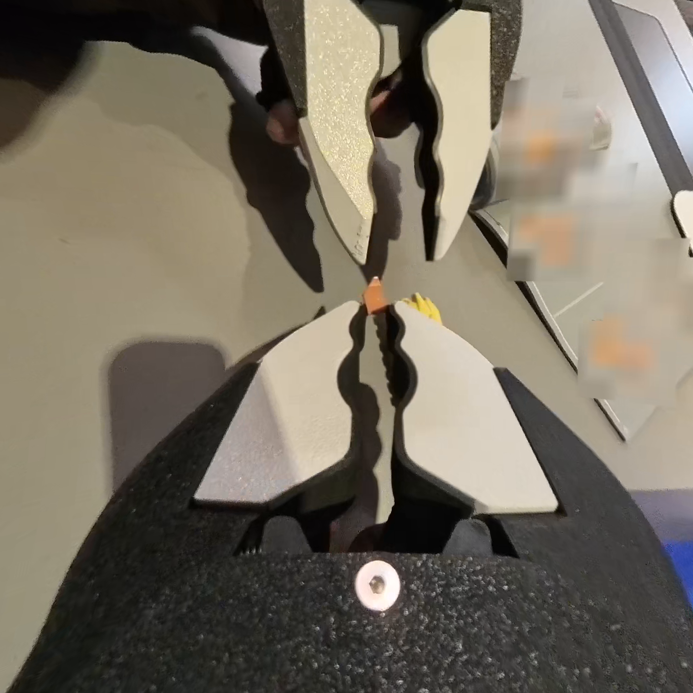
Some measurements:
<question>Give me the range from the camera to the point at x=461, y=44. Measure in centimetres.</question>
<answer>12.9</answer>
<question>Of the point at x=81, y=227 and the point at x=480, y=215, which sits deeper in the scene?</question>
<answer>point at x=480, y=215</answer>
<question>The point at x=492, y=504 and the point at x=80, y=360: which is further from the camera?</question>
<answer>point at x=80, y=360</answer>
<question>Distance of the point at x=347, y=522 from the lens? Measure in centimetres.</question>
<answer>18.0</answer>
